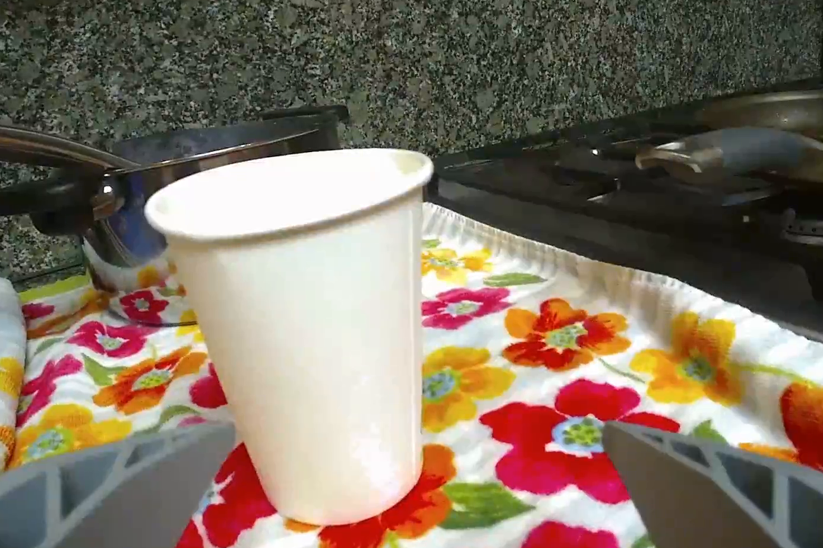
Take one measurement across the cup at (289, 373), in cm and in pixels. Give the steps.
Physical span ≈ 12.3 cm
Edge pixels: (289, 155), (289, 519)
Span in pixels = 519 - 155 = 364 px
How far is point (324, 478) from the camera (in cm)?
17.3
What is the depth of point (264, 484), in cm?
18.7
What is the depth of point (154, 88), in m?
0.543
